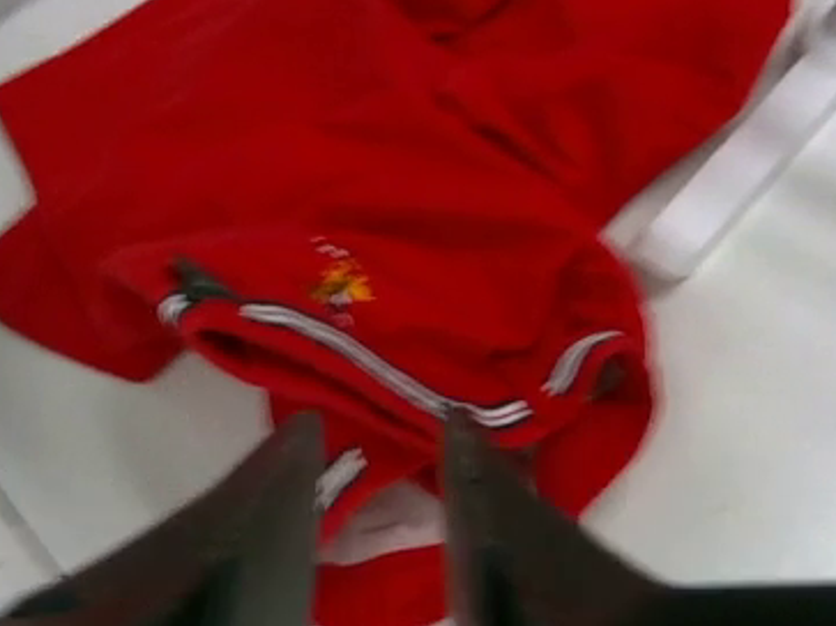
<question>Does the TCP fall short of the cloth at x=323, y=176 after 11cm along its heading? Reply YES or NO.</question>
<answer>YES.</answer>
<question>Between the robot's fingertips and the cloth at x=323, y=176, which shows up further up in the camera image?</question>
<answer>The cloth at x=323, y=176.</answer>
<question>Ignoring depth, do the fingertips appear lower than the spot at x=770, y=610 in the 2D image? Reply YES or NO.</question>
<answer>NO.</answer>
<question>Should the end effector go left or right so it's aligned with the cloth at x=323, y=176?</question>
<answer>Left.</answer>
